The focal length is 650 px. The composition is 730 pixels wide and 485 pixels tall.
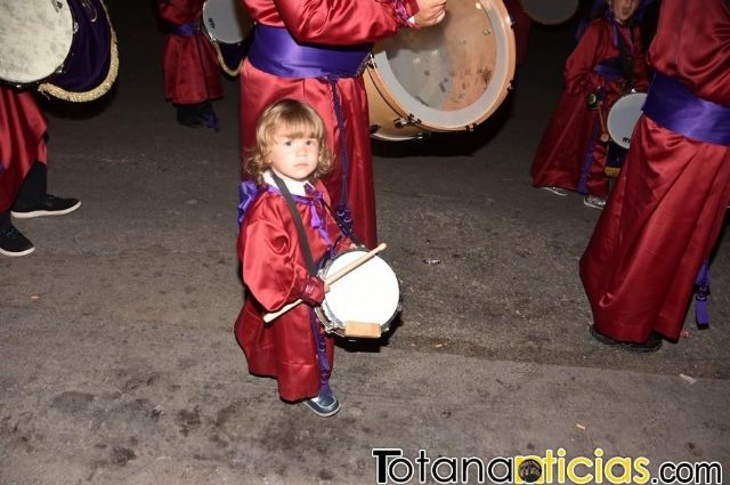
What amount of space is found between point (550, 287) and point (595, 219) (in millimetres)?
1142

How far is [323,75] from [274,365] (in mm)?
1257

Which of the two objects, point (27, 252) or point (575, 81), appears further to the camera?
point (575, 81)

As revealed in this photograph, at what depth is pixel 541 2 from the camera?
1002 centimetres

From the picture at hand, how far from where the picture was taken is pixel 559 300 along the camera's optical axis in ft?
12.5

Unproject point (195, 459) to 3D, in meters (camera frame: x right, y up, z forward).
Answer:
(-0.67, -0.85, 2.55)

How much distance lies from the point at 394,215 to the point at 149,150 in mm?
2210

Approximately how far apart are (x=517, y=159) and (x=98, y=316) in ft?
13.1

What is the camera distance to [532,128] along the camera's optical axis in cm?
676

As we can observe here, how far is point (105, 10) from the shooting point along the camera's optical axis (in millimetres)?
3561

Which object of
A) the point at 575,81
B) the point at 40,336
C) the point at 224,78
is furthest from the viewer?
the point at 224,78

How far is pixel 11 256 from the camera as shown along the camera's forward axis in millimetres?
3730

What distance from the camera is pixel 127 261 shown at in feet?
12.4

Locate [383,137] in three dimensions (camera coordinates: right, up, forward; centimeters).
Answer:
(9, 49, 304)

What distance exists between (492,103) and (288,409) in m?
1.61

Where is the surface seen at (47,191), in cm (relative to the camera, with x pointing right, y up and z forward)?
(-222, 36, 453)

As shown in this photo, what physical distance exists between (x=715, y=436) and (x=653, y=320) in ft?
1.98

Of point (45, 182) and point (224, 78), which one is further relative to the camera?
point (224, 78)

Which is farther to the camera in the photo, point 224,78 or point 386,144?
point 224,78

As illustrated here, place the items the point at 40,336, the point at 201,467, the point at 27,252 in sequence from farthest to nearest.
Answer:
the point at 27,252, the point at 40,336, the point at 201,467

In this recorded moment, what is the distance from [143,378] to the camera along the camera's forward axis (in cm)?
292

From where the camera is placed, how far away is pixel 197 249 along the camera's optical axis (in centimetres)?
399

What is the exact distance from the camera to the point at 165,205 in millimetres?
4492
